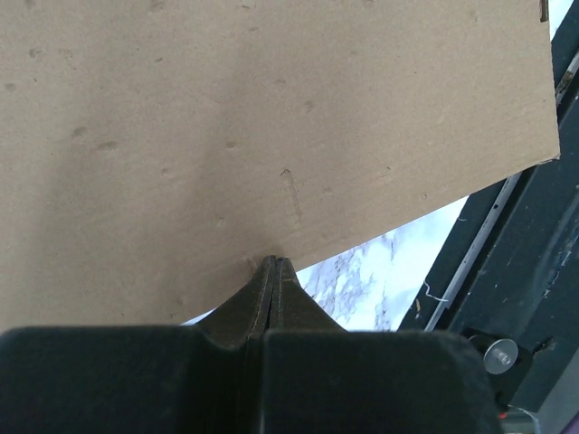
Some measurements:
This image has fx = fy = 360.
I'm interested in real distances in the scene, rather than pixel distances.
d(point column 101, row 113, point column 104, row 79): 1.1 centimeters.
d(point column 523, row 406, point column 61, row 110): 37.5 centimeters.
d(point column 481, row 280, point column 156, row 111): 24.1 centimeters.
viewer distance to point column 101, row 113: 12.0 centimeters.
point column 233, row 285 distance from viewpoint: 14.7 centimeters.
